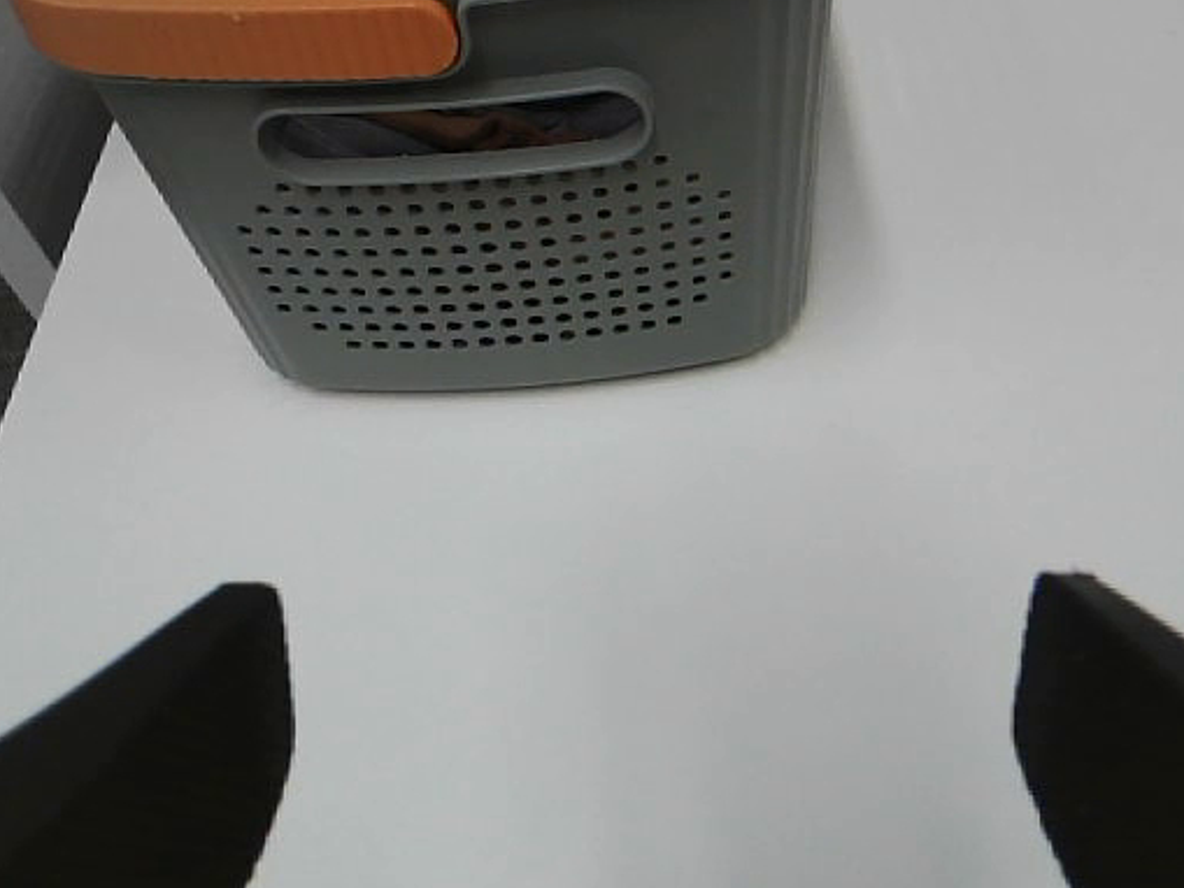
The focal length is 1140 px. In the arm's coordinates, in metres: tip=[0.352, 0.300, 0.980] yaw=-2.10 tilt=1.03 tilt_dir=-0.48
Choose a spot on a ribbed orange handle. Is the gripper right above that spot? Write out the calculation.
Ribbed orange handle: pixel (217, 26)
Spot straight below the gripper: below the picture
Gap right in the picture ≈ -0.126 m
Gap up in the picture ≈ 0.224 m
Picture right, in the arm's axes = (cos(yaw), sin(yaw)) = (cos(-2.10), sin(-2.10)) = (-0.505, -0.863)
Picture up, in the arm's axes = (-sin(yaw), cos(yaw)) = (0.863, -0.505)
Move = gap right × picture right + gap up × picture up = -0.126 × (-0.505, -0.863) + 0.224 × (0.863, -0.505) = (0.257, -0.004) m
Target = tip + move = (0.352, 0.300) + (0.257, -0.004) = (0.609, 0.296) m
Length of the move = √(0.257² + (-0.004)²) = 0.257 m
Lined up (within 0.02 m)? 0.257 ≥ 0.02, so no
